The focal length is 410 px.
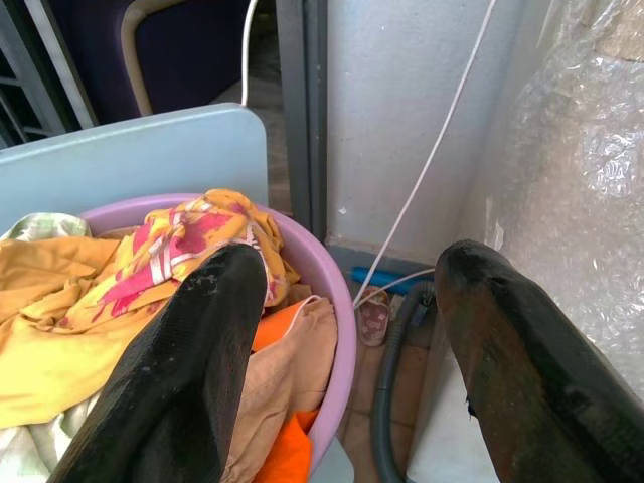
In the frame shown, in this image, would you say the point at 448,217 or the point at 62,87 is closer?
the point at 448,217

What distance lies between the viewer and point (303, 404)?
264mm

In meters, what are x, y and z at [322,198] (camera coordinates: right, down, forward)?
(-0.012, -0.102, 1.001)

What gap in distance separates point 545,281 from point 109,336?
0.298 meters

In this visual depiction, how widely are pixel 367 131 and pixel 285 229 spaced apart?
547 millimetres

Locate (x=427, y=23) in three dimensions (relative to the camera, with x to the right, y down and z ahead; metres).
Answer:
(0.180, -0.391, 0.731)

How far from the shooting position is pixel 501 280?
7.8 centimetres

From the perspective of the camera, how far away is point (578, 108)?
0.224m

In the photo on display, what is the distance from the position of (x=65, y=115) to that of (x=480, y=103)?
1127mm

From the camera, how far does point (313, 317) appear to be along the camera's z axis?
1.010 ft

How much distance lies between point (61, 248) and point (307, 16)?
587mm

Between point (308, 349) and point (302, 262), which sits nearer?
point (308, 349)

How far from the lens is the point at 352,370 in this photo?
29.3cm

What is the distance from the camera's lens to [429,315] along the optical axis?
3.353 ft

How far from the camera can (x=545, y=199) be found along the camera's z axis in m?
0.261

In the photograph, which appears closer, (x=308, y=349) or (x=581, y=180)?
(x=581, y=180)

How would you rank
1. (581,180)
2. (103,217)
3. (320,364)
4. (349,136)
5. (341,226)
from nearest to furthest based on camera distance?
(581,180) → (320,364) → (103,217) → (349,136) → (341,226)

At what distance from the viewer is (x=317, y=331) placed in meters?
0.304

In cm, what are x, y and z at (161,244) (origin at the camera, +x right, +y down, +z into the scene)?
(-12.7, 0.3, 31.1)

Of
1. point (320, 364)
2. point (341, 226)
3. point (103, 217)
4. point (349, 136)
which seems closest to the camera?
point (320, 364)

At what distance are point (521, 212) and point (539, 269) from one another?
4.1 centimetres

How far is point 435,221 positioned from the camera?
981 millimetres
